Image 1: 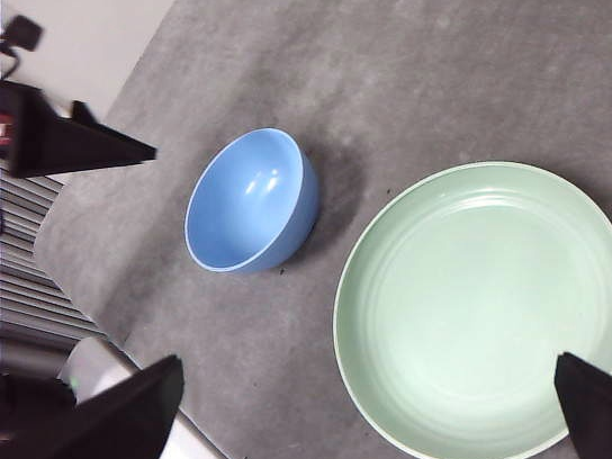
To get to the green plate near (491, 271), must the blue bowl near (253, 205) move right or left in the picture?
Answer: right
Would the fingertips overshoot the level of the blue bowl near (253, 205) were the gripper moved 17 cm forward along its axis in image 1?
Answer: no
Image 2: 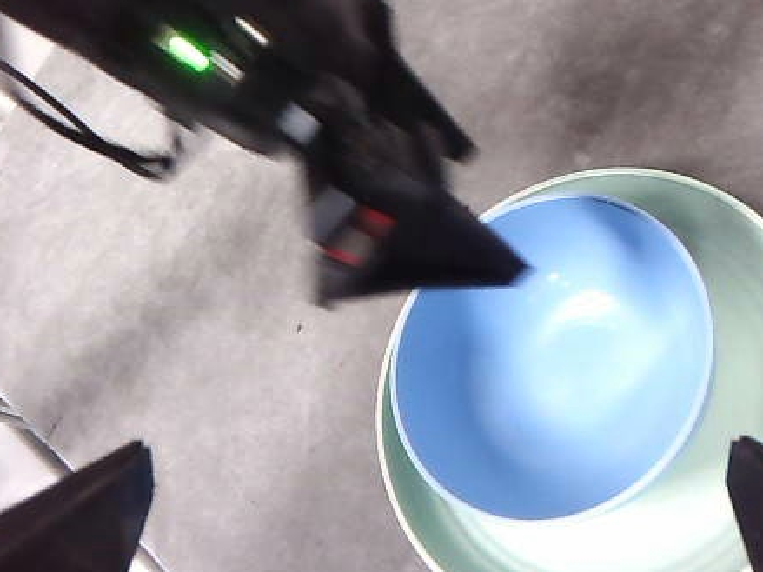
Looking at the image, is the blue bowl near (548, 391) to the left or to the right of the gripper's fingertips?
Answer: right
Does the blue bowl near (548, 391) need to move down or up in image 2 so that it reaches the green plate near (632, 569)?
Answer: down
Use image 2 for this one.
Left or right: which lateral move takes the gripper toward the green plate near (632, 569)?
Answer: right
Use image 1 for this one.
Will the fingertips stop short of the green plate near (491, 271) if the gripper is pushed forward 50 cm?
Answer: no
